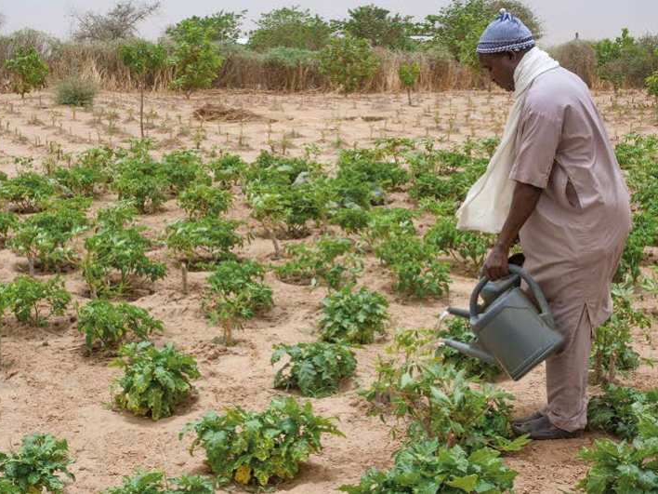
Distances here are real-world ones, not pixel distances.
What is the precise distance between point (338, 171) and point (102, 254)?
3948 mm

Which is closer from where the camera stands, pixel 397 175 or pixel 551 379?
pixel 551 379

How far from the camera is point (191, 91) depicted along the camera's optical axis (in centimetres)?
2224

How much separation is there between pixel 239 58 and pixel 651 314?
19404 mm

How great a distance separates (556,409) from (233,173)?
6784mm

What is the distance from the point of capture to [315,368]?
205 inches

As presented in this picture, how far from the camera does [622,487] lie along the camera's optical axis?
349 cm

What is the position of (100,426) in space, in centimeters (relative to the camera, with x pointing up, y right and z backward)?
(-97, -123, -489)

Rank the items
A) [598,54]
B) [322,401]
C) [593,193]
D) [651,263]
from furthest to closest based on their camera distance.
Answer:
[598,54], [651,263], [322,401], [593,193]

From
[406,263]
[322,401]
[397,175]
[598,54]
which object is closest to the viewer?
[322,401]

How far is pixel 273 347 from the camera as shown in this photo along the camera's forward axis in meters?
5.44

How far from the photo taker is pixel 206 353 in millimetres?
5860

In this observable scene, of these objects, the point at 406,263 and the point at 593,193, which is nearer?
the point at 593,193

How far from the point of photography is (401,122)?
16.7m

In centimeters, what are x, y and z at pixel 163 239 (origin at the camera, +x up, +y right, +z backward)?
(6, -137, -750)

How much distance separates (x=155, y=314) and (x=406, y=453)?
11.1 ft

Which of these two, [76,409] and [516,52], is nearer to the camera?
[516,52]

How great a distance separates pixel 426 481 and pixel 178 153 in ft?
26.4

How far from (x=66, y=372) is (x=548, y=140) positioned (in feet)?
11.1

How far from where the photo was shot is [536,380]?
527 cm

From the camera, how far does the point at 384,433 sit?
4655mm

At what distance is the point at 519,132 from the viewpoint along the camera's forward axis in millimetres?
3866

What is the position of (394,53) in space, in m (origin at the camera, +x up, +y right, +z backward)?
(5.75, 1.95, -26.94)
